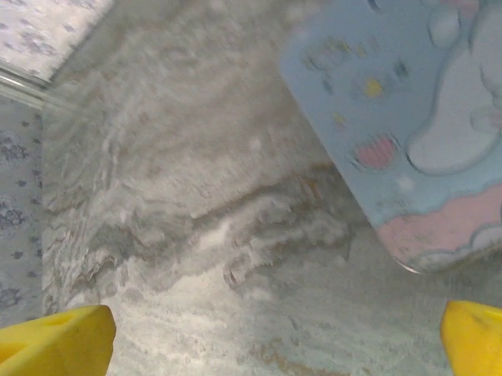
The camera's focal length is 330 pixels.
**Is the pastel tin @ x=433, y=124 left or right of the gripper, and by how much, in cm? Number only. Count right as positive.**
5.9

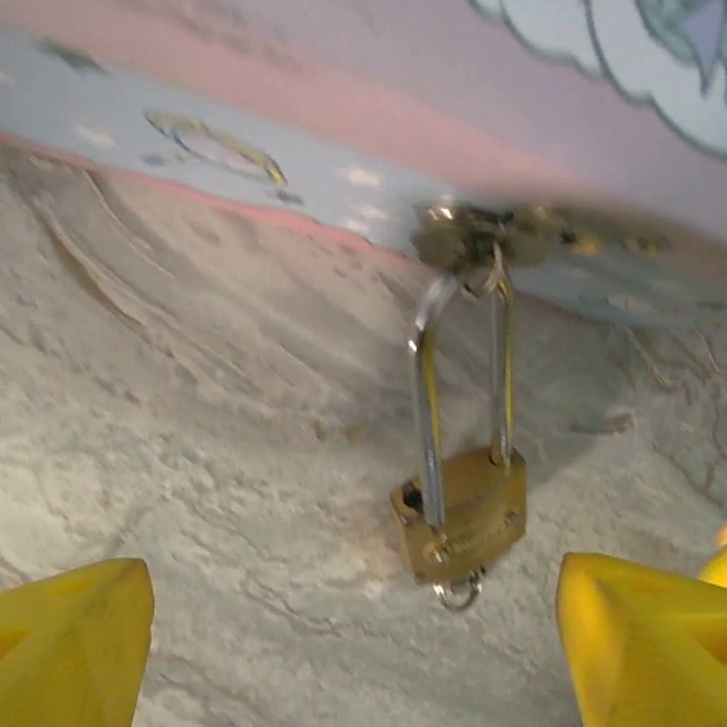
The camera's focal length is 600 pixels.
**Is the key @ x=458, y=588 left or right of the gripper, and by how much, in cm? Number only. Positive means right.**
2.9

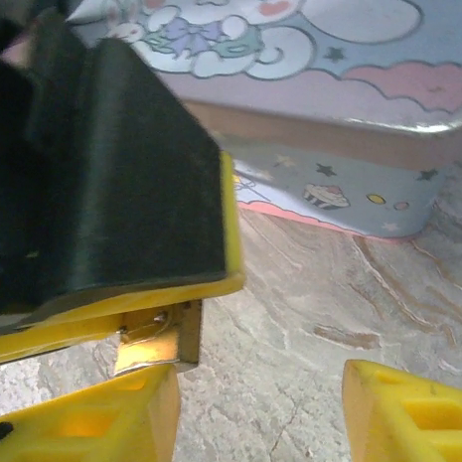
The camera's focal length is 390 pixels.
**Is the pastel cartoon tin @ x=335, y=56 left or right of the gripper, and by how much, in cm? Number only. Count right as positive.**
1.9

